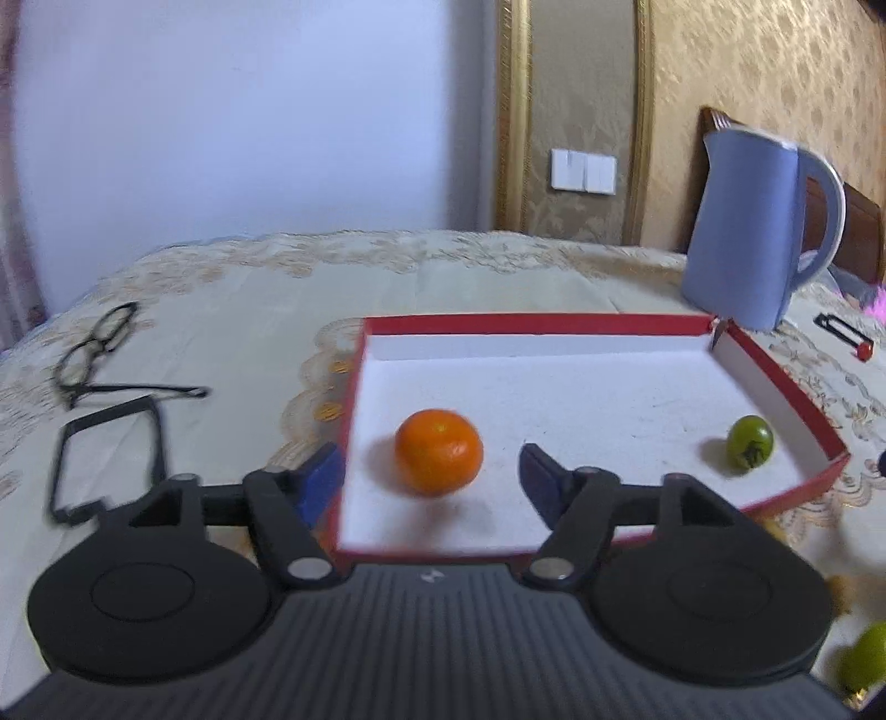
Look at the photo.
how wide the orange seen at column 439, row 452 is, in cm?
4.2 cm

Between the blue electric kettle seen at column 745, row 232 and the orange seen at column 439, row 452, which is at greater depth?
the blue electric kettle

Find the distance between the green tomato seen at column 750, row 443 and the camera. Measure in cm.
18.4 cm

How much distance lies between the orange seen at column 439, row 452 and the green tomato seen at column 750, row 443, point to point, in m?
0.183 m

